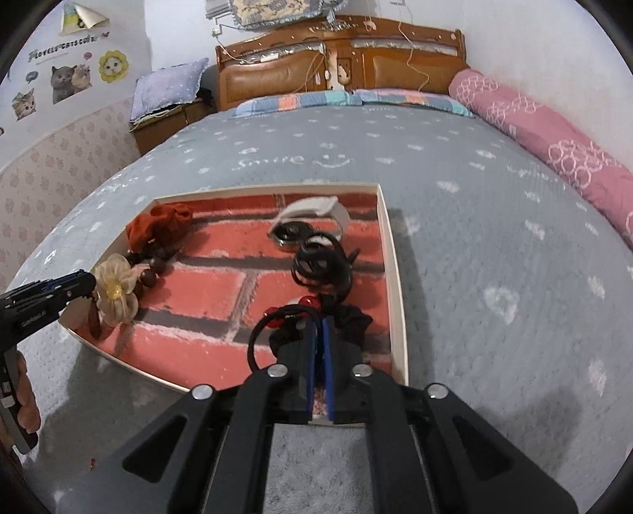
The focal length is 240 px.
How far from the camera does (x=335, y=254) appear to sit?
0.573 ft

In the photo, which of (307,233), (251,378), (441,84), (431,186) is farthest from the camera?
(441,84)

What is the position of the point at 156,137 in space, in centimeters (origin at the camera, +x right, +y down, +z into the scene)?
(-121.6, -92.2, 136.5)

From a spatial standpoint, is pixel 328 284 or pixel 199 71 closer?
pixel 328 284

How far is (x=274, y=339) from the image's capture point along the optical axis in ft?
0.51

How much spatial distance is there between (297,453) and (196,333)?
121mm

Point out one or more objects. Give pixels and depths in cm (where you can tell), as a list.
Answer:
- wall sticker [59,43]
- grey bedspread [454,221]: 25.7 cm

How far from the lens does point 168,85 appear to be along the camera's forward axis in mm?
1164

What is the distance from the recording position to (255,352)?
0.532 ft

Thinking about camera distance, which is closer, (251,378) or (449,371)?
(251,378)

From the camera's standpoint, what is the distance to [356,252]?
198 mm

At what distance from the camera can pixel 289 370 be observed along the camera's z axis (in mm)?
78

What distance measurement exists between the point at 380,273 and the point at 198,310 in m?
0.16

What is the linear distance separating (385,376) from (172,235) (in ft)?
0.91

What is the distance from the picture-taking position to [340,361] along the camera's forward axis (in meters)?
0.09

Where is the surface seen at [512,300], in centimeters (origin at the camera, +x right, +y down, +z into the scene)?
(17.5, 3.7, 16.5)

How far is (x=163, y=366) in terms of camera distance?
15.1 centimetres

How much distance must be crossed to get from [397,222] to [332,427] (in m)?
0.22
